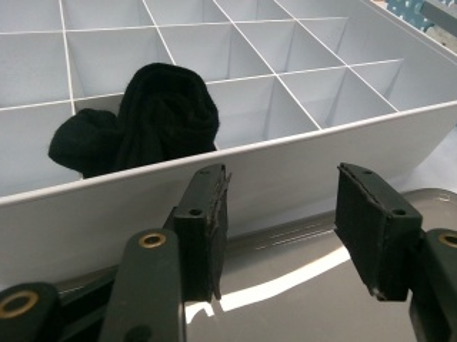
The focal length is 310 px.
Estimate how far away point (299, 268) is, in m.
0.176
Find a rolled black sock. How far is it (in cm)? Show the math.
Location: (143, 121)
Endpoints: (54, 134), (212, 100)
Span in the image = sqrt((212 - 54)^2 + (134 - 100)^2) = 162 px
Actual span: about 6.9 cm
Distance from the camera = focal length * actual span / span in the image = 310 * 6.9 / 162 = 13.2 cm
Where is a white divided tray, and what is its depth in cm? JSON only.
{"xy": [290, 171], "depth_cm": 15.5}
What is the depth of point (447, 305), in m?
0.056
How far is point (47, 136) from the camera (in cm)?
16.9
